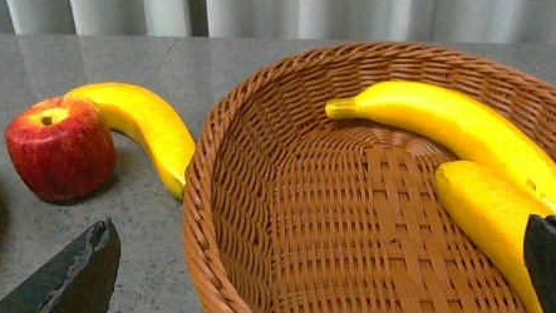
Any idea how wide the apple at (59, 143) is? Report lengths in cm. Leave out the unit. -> 6.5
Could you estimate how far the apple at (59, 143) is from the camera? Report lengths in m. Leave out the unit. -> 0.322
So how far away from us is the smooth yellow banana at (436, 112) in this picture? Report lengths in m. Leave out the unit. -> 0.365
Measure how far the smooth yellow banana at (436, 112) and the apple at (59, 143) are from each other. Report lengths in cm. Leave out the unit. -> 26.2
